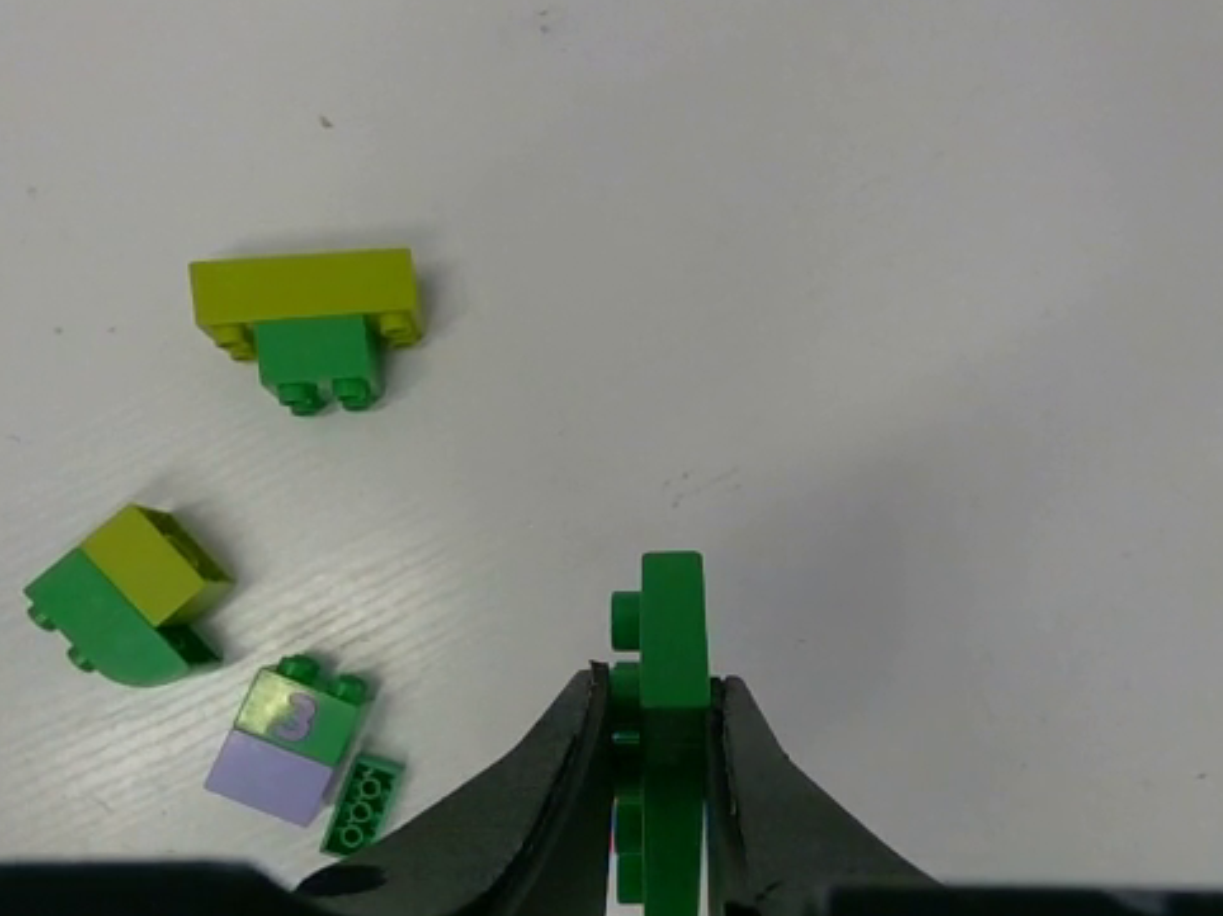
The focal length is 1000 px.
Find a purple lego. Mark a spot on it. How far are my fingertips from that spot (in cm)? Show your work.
Where the fingertips would meet: pixel (662, 692), depth: about 14.9 cm
Purple lego: pixel (257, 772), depth: about 28.7 cm
Ahead = object depth - fingertip depth = 28.7 - 14.9 = 13.8 cm
Right of the fingertips: about -12.3 cm
Down from the fingertips: about 4.0 cm
Distance = sqrt(ahead^2 + right^2 + down^2) = sqrt(13.8^2 + (-12.3)^2 + 4.0^2) = 18.9 cm
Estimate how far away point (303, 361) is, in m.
0.293
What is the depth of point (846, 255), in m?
0.357
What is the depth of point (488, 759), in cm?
32.9
